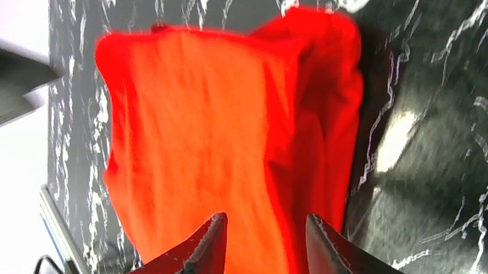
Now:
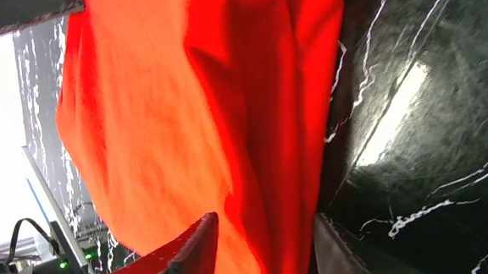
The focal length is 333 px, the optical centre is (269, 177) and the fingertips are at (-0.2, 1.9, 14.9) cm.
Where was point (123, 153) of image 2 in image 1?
[173, 214]
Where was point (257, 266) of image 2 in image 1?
out of view
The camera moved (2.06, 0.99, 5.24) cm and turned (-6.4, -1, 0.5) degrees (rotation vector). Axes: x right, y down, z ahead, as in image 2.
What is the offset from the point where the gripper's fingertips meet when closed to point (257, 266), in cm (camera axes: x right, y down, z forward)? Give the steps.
In image 1: out of view, so can't triangulate
Estimated depth ≈ 15.0 cm
Right of the camera = (x - centre x) · depth / focal length = (257 - 269) · 15.0 / 333 = -0.5 cm
Down from the camera = (y - centre y) · depth / focal length = (266 - 177) · 15.0 / 333 = 4.0 cm
From the fingertips = (right, down, depth) - fingertips = (-0.5, 4.0, 15.0) - (-0.2, 1.9, 14.9) = (-0.3, 2.1, 0.1) cm
Between the fingers? maybe
